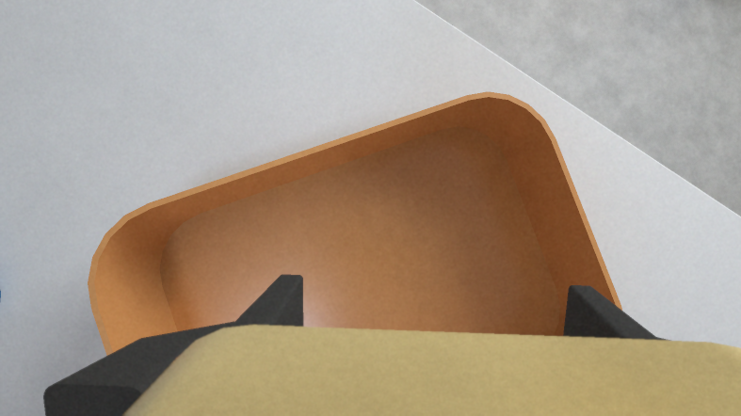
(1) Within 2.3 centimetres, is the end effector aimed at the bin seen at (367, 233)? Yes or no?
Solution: No.
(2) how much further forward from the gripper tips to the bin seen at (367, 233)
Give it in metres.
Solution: It's 0.170 metres.
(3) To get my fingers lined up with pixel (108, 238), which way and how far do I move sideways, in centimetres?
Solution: Maybe 15.1 centimetres to the left.
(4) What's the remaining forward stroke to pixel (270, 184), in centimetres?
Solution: Still 15.6 centimetres.
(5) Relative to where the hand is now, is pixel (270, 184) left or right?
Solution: Looks like left.
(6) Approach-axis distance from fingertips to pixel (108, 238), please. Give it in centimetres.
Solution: Pixel (108, 238): 9.1 centimetres.
